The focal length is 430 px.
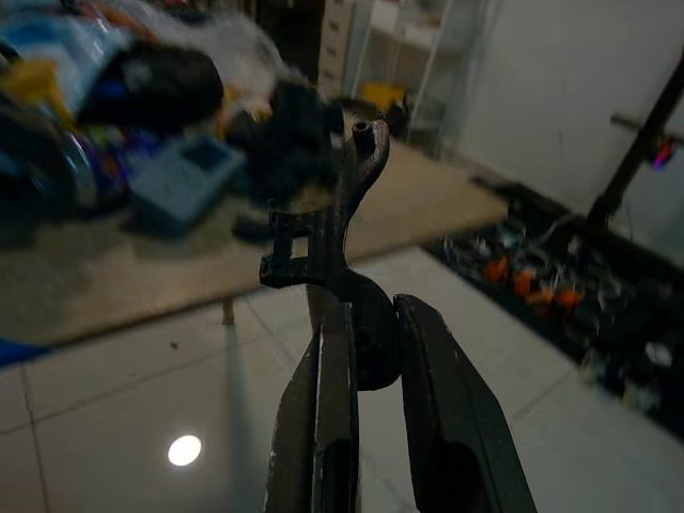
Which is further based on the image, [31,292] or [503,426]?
[31,292]

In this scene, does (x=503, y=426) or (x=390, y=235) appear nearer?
(x=503, y=426)

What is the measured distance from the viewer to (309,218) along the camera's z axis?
5.63 inches

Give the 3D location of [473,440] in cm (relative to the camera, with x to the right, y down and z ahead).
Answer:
(2.0, 2.9, 6.8)

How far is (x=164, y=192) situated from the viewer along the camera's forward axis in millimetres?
295

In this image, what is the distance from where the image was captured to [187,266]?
0.294 metres

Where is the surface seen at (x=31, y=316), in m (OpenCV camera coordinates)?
(-0.171, 0.036, 0.240)

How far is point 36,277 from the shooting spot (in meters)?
0.263

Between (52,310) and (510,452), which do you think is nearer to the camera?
(510,452)

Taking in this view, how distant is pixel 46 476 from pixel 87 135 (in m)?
0.849

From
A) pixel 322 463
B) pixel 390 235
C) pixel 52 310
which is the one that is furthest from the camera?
pixel 390 235

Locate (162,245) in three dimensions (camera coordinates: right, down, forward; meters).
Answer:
(-0.126, -0.004, 0.306)

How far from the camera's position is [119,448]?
896mm

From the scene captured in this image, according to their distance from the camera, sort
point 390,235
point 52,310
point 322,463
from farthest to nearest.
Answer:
1. point 390,235
2. point 52,310
3. point 322,463

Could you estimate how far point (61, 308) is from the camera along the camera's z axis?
0.249 meters

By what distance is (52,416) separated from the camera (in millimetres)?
930

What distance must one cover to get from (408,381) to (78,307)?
23.5 cm

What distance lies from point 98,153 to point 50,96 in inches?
1.76

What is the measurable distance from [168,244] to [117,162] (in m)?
0.063

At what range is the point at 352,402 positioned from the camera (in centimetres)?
7.3

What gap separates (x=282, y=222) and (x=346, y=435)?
0.289 feet

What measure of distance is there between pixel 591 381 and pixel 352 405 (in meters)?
1.440

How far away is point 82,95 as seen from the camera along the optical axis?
0.287 meters
